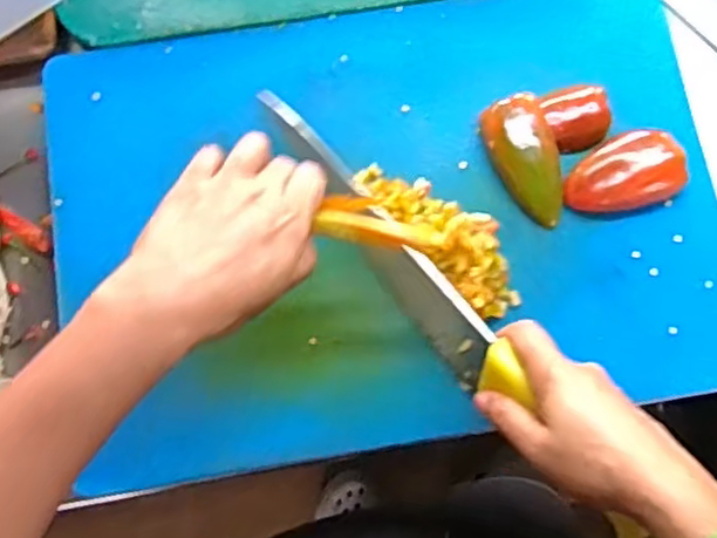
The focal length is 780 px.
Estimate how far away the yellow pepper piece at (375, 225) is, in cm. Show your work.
Endpoints: (316, 212), (443, 241)
Real size ≈ 7.4 cm
Size in pixels = √((443 - 316)² + (241 - 212)²) = 130 px
Distance = focal length × real size / size in pixels = 780 × 7.4 / 130 = 44.4 cm
